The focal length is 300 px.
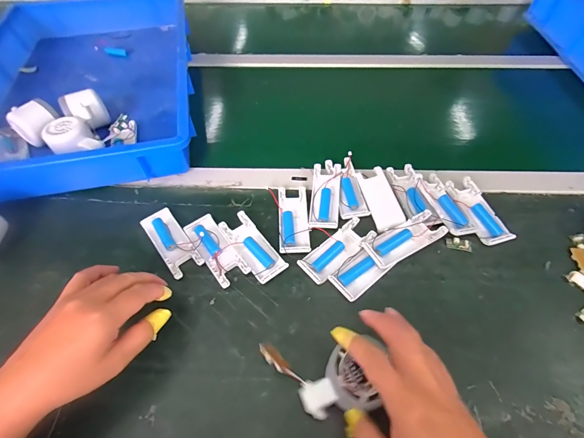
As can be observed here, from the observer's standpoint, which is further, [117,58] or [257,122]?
[257,122]

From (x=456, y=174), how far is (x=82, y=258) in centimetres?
52.2

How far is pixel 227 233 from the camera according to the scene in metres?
0.398

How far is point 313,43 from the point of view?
0.993 metres

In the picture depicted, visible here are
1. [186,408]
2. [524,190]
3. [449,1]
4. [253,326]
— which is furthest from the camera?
[449,1]

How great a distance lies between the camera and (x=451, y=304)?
350 mm

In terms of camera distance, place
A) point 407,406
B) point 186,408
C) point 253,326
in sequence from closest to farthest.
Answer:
point 407,406
point 186,408
point 253,326

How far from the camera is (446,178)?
44.3 centimetres

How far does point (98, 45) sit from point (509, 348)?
0.888 m

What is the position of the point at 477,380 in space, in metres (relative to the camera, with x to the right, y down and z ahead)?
(0.187, 0.163, 0.307)

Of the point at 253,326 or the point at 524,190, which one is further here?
the point at 524,190

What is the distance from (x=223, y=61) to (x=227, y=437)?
0.655 m

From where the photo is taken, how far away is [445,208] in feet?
1.344

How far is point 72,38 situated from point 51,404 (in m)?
0.752

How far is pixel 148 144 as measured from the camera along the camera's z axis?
38.9 centimetres

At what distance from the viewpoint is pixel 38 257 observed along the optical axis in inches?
15.03

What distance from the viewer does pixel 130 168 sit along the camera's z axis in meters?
0.442

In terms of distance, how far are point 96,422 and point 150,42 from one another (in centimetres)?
71.2

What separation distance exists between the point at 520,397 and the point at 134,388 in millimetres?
380

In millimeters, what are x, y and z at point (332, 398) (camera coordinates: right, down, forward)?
(36, 158, 268)

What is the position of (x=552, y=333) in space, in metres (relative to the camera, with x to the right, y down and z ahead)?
(0.283, 0.124, 0.330)

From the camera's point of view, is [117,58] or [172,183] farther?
[117,58]

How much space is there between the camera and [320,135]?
2.822ft
